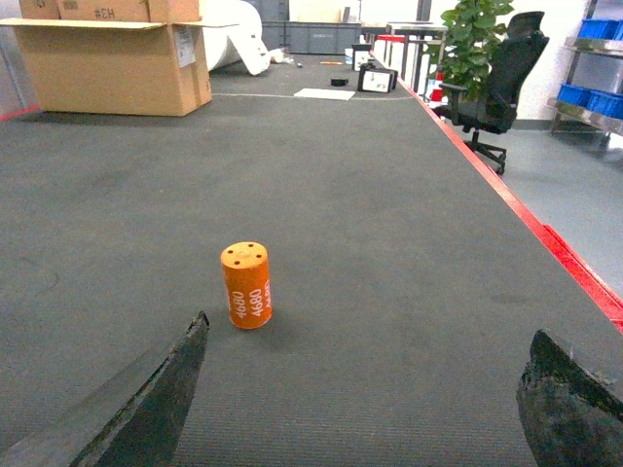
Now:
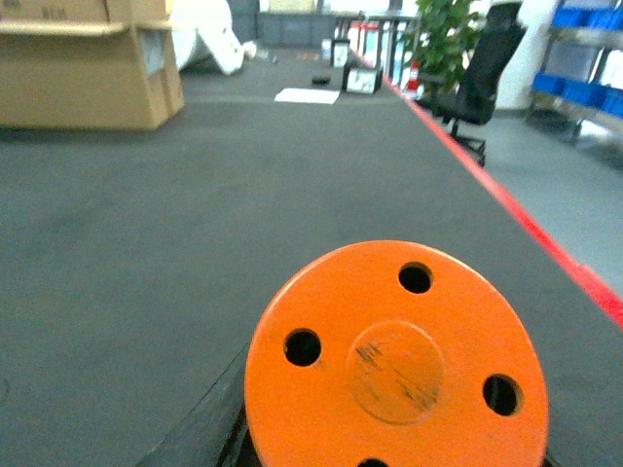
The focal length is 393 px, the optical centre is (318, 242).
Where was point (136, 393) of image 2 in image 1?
[152, 286]
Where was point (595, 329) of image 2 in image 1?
[541, 267]
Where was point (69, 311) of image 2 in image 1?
[104, 235]
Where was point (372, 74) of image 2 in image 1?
[386, 75]
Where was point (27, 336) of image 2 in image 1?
[72, 248]
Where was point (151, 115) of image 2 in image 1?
[181, 101]
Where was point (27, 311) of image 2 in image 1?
[72, 234]
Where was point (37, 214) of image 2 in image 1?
[81, 172]
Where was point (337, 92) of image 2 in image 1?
[353, 92]
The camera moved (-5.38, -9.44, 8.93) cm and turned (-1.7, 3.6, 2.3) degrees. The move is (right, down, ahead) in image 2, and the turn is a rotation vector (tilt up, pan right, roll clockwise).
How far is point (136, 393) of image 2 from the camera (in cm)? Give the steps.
Same point in image 1: (152, 286)
Lens distortion: small
Corrected for the turn = (152, 286) rotated by (1.7, -3.6, -2.3) degrees = (124, 283)
Parallax in y = 283 − 393 = -110 px
Pixels from centre = 283 − 242 = 41 px
Depth = (focal length × move down − pixels from centre × move ahead) / parallax = (393 × (-9.44) − 41 × 8.93) / (-110) = (-3709.92 − 366.13) / (-110) = -4076.05 / (-110) = 37.1 cm
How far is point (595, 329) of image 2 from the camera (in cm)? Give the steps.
Same point in image 1: (541, 267)
Lens distortion: small
Corrected for the turn = (541, 267) rotated by (1.7, -3.6, -2.3) degrees = (510, 247)
Parallax in x = 510 − 595 = -85 px
Pixels from centre = 510 − 318 = 192 px
Depth = (focal length × move right − pixels from centre × move ahead) / parallax = (393 × (-5.38) − 192 × 8.93) / (-85) = (-2114.34 − 1714.56) / (-85) = -3828.9 / (-85) = 45.0 cm
